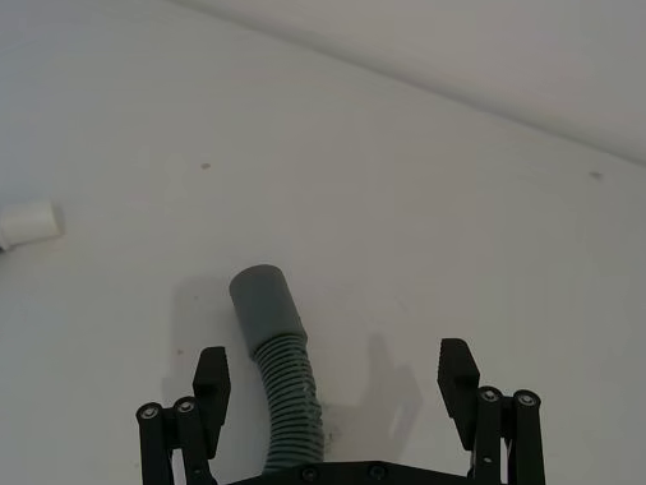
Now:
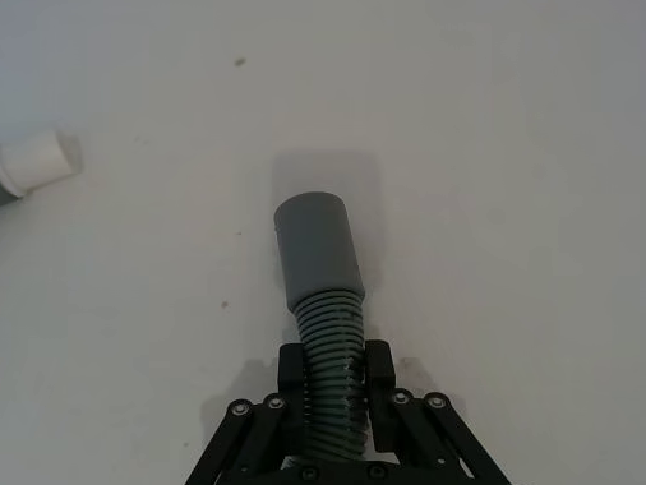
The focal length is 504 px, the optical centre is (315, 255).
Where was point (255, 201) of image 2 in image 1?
[211, 272]
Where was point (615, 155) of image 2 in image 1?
[481, 264]
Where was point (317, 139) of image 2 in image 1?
[264, 231]
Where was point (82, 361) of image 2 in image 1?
[41, 394]
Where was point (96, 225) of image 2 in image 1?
[69, 280]
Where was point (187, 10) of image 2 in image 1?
[167, 125]
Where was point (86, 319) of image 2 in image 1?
[50, 358]
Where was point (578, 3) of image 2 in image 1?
[456, 160]
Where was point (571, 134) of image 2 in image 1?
[451, 247]
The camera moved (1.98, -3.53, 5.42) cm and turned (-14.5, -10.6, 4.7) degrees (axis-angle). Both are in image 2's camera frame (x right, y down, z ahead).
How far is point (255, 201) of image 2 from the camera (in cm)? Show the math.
Match in image 1: (211, 272)
Lens distortion: small
Without the rotation = (211, 272) rotated by (14.5, 10.6, -4.7) degrees = (301, 148)
Parallax in y = 148 − 201 = -53 px
Pixels from centre = 148 − 255 = -107 px
Depth = (focal length × move down − pixels from centre × move ahead) ÷ parallax = (504 × (-3.53) − (-107) × 5.42) ÷ (-53) = (-1779.12 − (-579.94)) ÷ (-53) = -1199.18 ÷ (-53) = 22.6 cm
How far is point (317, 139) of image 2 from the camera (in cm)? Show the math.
Match in image 1: (264, 231)
Lens distortion: small
Without the rotation = (264, 231) rotated by (14.5, 10.6, -4.7) degrees = (350, 99)
Parallax in y = 99 − 139 = -40 px
Pixels from centre = 99 − 255 = -156 px
Depth = (focal length × move down − pixels from centre × move ahead) ÷ parallax = (504 × (-3.53) − (-156) × 5.42) ÷ (-40) = (-1779.12 − (-845.52)) ÷ (-40) = -933.6 ÷ (-40) = 23.3 cm
